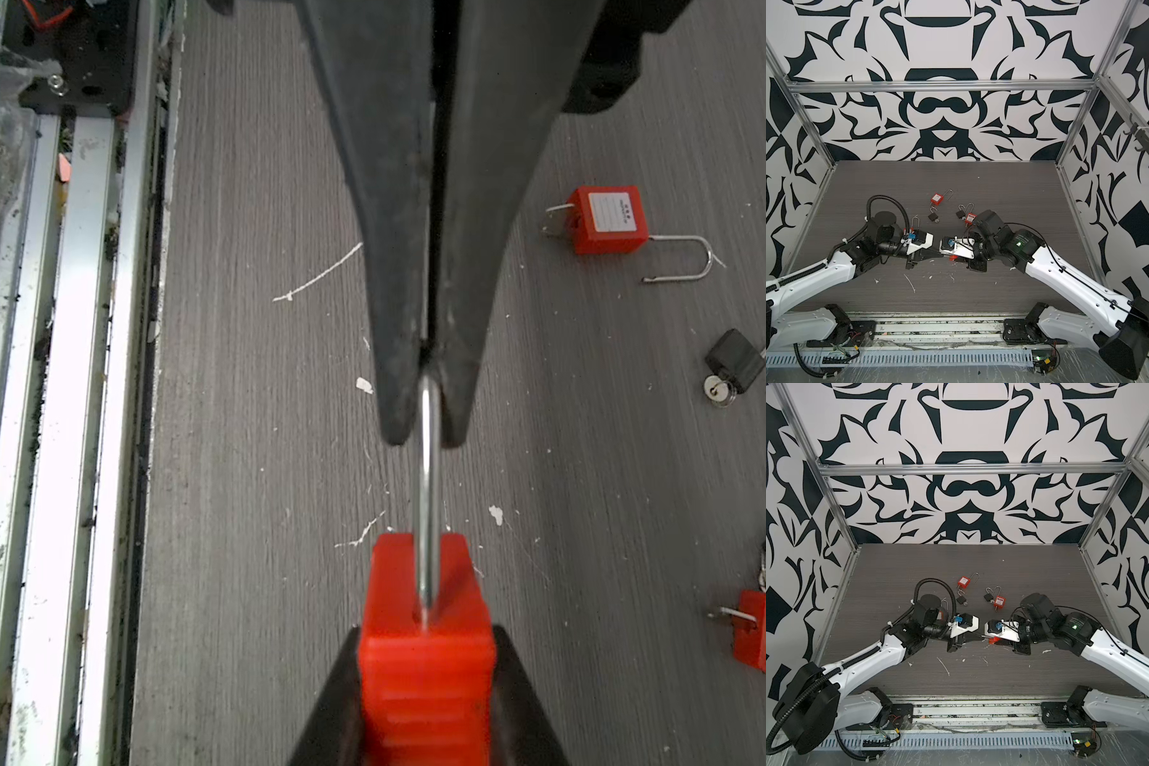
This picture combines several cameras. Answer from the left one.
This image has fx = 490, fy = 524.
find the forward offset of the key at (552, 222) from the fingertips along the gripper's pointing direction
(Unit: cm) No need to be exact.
29 centimeters
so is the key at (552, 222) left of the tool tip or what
No
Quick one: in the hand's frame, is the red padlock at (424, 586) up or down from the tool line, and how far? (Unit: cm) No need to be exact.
Up by 2 centimeters
